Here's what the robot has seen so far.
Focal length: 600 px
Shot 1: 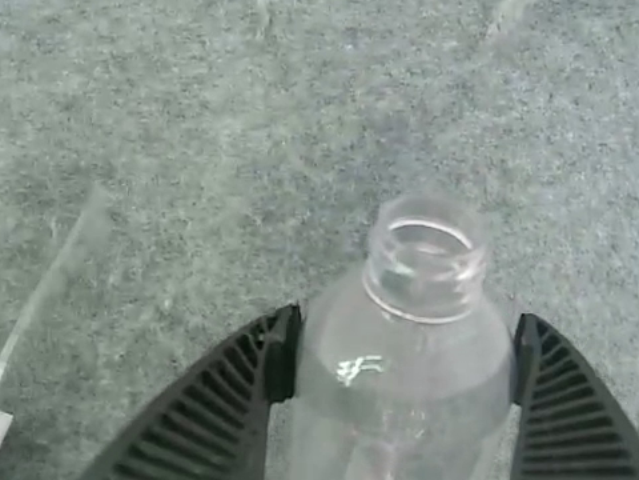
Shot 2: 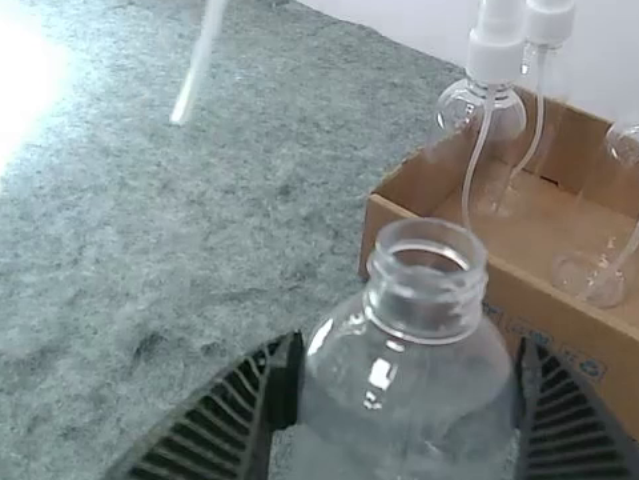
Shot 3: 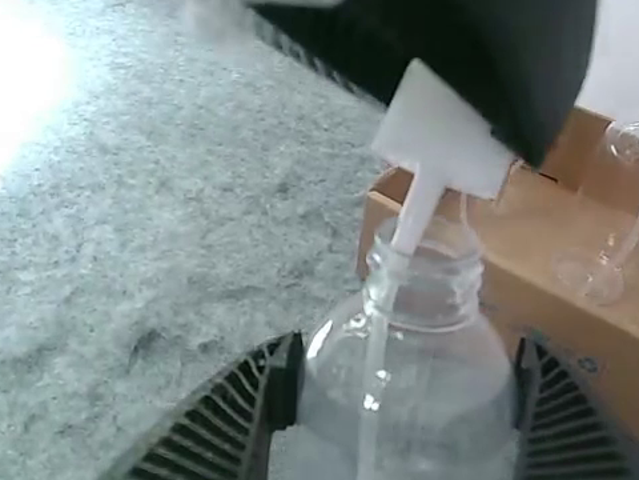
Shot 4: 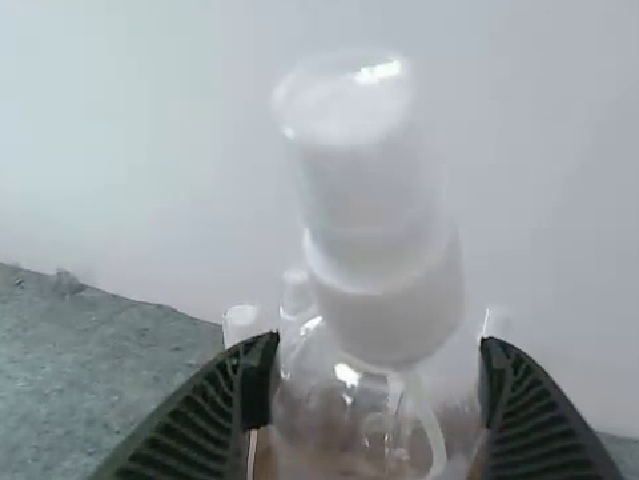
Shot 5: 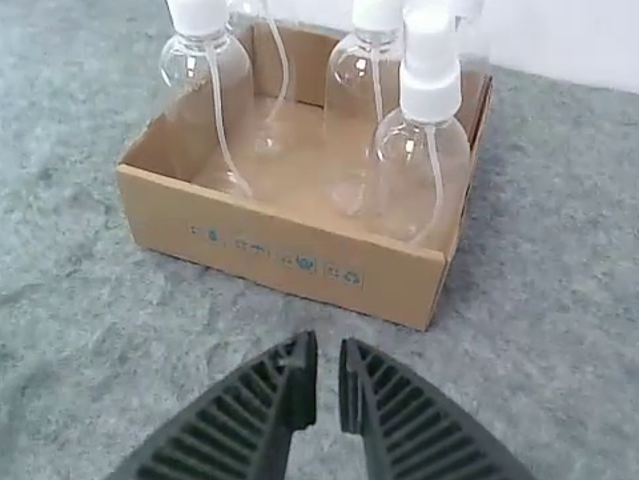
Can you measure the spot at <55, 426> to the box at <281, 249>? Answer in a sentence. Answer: The real-world distance between the spot at <55, 426> and the box at <281, 249> is approximately 11 centimetres.
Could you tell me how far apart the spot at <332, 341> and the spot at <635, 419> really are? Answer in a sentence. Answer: From the spot at <332, 341> to the spot at <635, 419> it is 14 centimetres.
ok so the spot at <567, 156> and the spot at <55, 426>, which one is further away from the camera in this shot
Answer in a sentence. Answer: Of the pair the spot at <567, 156> and the spot at <55, 426>, the one farther out is the spot at <567, 156>.
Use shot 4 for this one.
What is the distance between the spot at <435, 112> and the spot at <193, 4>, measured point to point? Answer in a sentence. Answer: The vector from the spot at <435, 112> to the spot at <193, 4> has a length of 21 centimetres.
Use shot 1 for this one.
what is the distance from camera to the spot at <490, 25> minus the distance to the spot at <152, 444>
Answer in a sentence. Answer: The depth of the spot at <490, 25> exceeds that of the spot at <152, 444> by 25 centimetres.
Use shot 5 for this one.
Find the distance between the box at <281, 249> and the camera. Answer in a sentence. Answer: Seen from the camera, the box at <281, 249> lies at a depth of 28 centimetres.
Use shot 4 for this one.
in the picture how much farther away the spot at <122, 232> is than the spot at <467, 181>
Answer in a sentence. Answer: The additional distance from the camera to the spot at <122, 232>, beyond the spot at <467, 181>, is 13 centimetres.
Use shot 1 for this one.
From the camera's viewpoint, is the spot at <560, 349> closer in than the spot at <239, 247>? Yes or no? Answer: yes
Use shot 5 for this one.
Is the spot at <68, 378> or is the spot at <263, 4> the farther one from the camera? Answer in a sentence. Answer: In terms of distance to the camera, between the spot at <68, 378> and the spot at <263, 4> the larger belongs to the spot at <263, 4>.
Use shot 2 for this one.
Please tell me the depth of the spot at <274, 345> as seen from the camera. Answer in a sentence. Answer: Measured from the camera, the spot at <274, 345> is 12 centimetres away.
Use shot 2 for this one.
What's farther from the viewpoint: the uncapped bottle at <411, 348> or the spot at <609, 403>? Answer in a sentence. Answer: Of the uncapped bottle at <411, 348> and the spot at <609, 403>, the one with the larger depth is the spot at <609, 403>.
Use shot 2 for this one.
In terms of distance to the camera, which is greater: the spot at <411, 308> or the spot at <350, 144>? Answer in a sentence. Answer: Looking at the spot at <411, 308> and the spot at <350, 144>, the one further back is the spot at <350, 144>.
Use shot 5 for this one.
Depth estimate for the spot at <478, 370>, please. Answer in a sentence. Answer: The distance between the lens and the spot at <478, 370> is 27 centimetres.
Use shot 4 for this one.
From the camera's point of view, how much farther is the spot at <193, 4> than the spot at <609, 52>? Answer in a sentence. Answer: The depth gap between the spot at <609, 52> and the farther spot at <193, 4> is 10 centimetres.
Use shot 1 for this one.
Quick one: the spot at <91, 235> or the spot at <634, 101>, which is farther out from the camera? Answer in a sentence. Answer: Between the spot at <91, 235> and the spot at <634, 101>, the one that lies farther from the camera is the spot at <634, 101>.
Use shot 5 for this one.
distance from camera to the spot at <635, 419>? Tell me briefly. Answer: The spot at <635, 419> is at a depth of 26 centimetres.
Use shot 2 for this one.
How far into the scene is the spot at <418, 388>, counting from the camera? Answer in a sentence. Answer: The camera is separated from the spot at <418, 388> by 11 centimetres.
